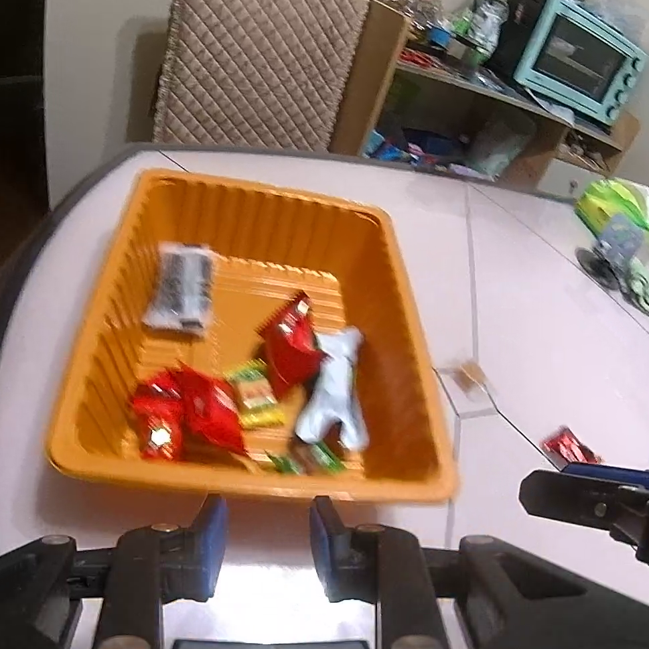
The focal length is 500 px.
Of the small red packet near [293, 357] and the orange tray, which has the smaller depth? the small red packet
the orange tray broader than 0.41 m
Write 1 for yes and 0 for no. 0
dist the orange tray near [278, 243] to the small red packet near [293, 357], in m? 0.143 m
